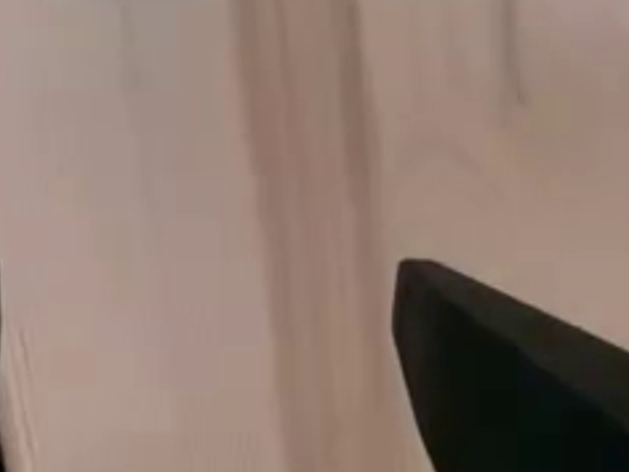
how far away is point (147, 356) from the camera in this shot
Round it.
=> 19 centimetres
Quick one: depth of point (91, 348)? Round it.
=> 19 centimetres
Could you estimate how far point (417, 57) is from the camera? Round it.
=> 17 centimetres
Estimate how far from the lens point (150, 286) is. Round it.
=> 19 centimetres
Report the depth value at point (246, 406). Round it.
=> 19 centimetres
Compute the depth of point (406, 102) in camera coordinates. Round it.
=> 17 centimetres
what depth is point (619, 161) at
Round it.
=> 17 centimetres
